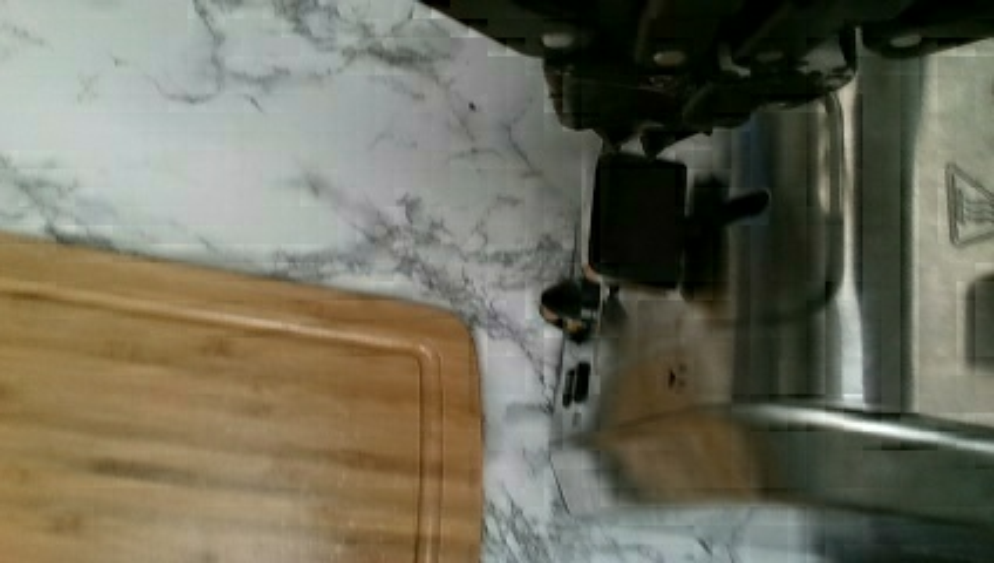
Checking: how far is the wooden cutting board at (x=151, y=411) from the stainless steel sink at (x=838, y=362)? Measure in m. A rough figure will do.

Around 0.25 metres.

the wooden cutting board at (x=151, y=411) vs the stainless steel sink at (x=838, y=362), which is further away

The more distant is the wooden cutting board.

